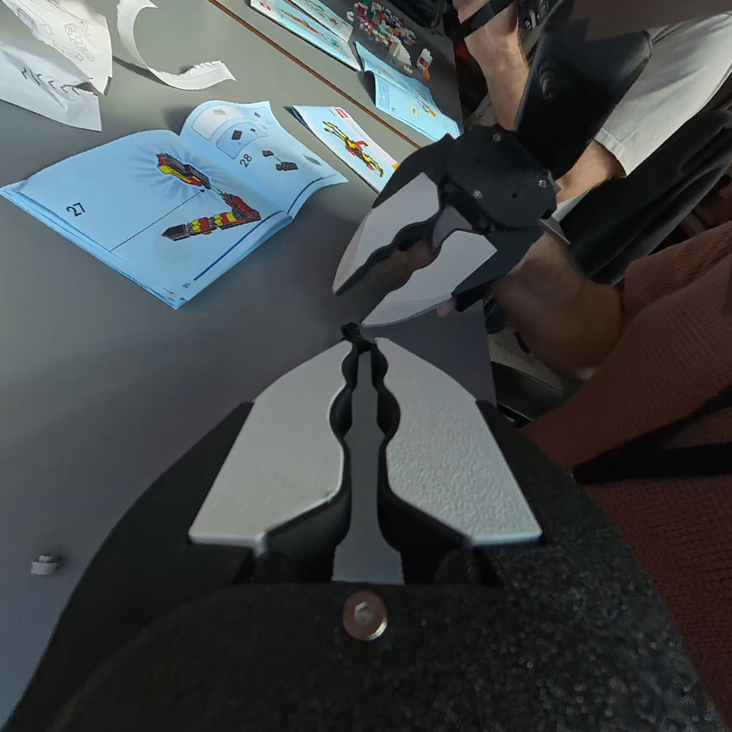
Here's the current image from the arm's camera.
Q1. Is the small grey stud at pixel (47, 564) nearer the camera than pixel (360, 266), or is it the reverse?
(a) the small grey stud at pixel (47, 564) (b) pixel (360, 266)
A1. (a)

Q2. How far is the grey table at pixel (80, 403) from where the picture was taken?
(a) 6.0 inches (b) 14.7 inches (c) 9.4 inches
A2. (a)

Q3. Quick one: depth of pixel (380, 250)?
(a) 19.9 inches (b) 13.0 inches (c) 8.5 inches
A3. (c)

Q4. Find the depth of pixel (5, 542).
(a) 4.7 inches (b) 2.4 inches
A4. (a)

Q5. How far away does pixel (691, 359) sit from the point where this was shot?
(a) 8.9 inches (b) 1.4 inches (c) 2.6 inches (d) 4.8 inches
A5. (a)

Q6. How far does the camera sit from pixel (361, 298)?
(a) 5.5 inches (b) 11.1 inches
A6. (b)

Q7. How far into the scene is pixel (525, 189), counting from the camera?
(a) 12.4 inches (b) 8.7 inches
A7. (b)

